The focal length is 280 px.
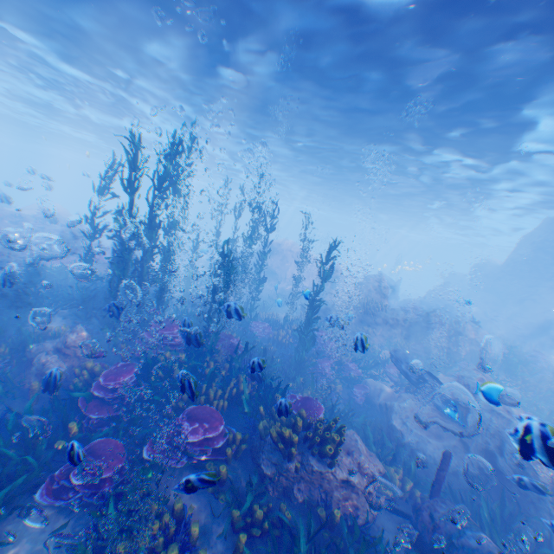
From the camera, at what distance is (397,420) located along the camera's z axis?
975 cm

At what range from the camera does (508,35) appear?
26.1 feet

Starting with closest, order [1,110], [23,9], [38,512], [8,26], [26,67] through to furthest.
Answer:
[38,512]
[23,9]
[8,26]
[26,67]
[1,110]

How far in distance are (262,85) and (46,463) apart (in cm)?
1590

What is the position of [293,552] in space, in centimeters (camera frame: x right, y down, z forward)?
(28, 485, 487)

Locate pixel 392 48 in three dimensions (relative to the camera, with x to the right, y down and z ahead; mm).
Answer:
(3927, -7781, 9414)

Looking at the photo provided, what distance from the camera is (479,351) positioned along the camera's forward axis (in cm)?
1662

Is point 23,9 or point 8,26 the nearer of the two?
point 23,9

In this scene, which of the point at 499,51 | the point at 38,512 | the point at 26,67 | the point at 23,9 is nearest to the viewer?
the point at 38,512

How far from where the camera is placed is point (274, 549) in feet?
16.1

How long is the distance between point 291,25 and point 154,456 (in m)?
13.2

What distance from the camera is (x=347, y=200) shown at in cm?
3844

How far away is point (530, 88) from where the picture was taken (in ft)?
32.2

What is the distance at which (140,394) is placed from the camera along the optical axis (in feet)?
24.3

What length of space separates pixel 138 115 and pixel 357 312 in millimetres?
23155

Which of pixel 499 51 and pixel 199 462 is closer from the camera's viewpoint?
pixel 199 462

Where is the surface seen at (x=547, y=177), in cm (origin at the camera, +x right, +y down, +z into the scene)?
(1624, -600, 1662)

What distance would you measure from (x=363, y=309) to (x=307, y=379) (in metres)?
7.67

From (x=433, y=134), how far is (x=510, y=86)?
4.76m

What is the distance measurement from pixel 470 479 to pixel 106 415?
31.3ft

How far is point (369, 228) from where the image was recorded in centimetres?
6103

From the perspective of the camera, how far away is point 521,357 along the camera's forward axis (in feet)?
54.7

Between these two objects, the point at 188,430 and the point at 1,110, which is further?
the point at 1,110
